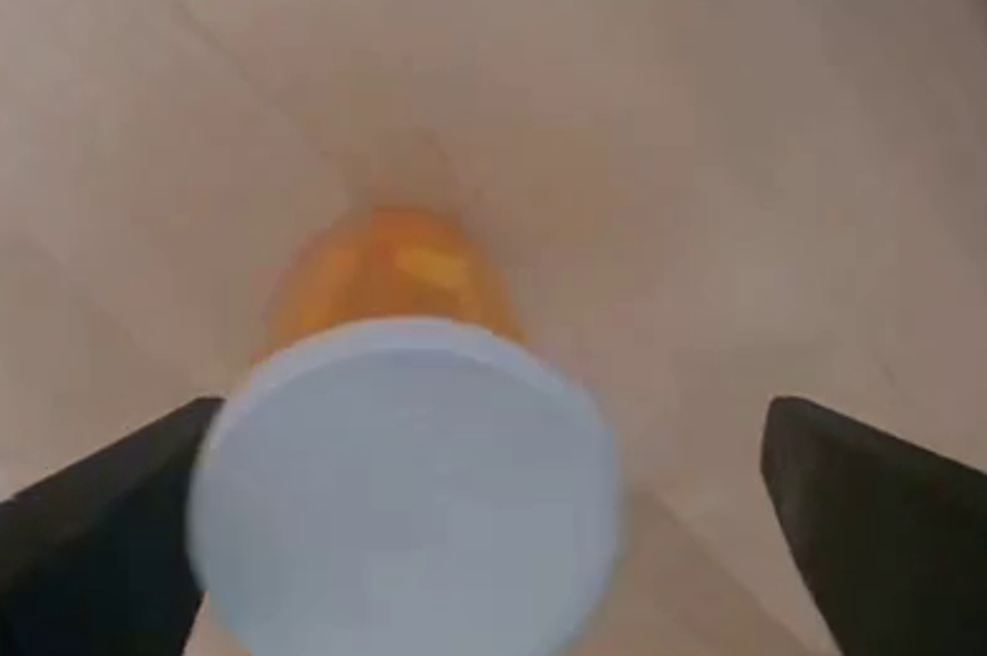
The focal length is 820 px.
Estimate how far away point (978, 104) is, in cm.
13.5
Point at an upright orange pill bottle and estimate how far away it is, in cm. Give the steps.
Location: (410, 493)
Edge pixels: (216, 612), (547, 367)
Apparent span = sqrt((547 - 216)**2 + (612 - 367)**2) = 412 px
Physical span ~ 4.2 cm
Distance = focal length * physical span / apparent span = 820 * 4.2 / 412 = 8.4 cm
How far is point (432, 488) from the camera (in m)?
0.081
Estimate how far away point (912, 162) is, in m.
0.138
